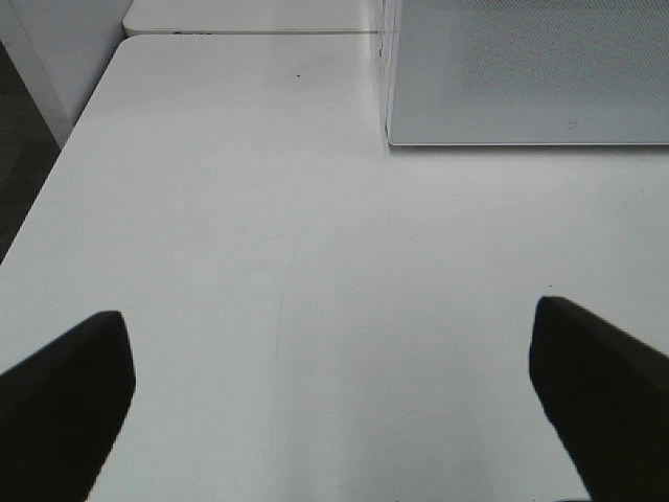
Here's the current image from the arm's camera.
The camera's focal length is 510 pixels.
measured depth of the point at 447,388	36.2 cm
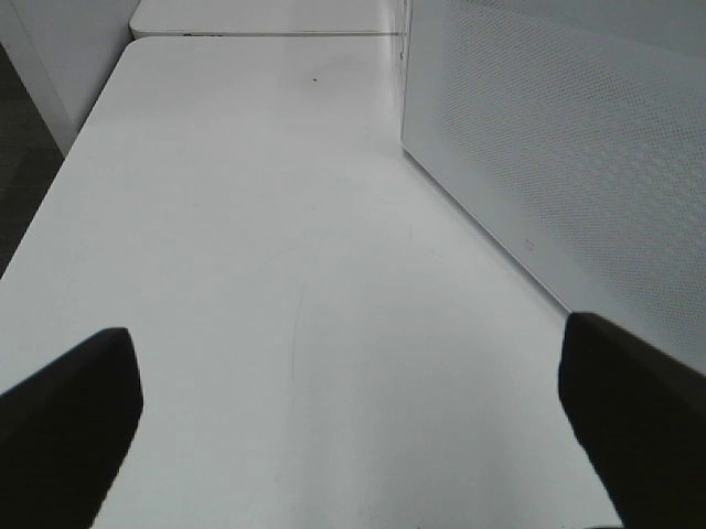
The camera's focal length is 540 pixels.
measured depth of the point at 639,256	32.4 cm
